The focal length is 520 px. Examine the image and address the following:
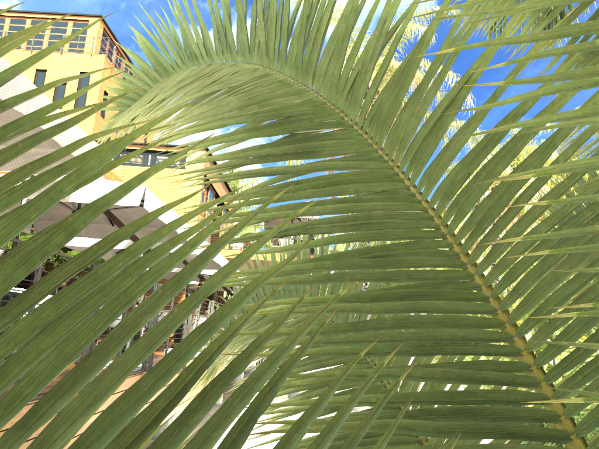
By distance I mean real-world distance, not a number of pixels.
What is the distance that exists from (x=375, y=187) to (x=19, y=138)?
412 centimetres

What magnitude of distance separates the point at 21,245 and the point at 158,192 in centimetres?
1970

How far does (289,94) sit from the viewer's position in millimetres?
1049

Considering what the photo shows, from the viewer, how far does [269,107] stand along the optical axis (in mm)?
992

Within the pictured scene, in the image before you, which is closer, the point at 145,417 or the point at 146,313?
the point at 145,417

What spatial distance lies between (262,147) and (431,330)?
0.44m

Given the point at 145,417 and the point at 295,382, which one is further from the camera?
the point at 295,382

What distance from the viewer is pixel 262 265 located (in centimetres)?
2054

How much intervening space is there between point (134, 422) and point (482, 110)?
0.61 m

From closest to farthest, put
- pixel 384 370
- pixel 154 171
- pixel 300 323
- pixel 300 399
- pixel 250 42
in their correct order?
pixel 154 171 → pixel 384 370 → pixel 300 399 → pixel 250 42 → pixel 300 323

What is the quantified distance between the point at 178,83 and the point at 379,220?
3.09ft

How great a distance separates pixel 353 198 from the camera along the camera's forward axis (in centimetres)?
75

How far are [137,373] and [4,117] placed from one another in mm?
2959

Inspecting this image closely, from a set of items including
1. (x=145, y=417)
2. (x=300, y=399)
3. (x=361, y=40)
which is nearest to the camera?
(x=145, y=417)

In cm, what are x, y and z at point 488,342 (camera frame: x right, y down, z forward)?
(22, 15, 60)

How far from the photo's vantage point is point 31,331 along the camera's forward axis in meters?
0.39

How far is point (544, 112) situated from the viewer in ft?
2.37

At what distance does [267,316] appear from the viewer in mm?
1676

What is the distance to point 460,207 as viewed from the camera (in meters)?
0.70

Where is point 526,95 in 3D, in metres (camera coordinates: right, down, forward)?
(0.21, -0.11, 0.49)

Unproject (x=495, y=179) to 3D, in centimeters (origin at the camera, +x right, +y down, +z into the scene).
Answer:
(18, -3, 47)

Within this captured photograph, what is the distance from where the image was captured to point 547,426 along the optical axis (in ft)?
2.84

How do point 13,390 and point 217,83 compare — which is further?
point 217,83
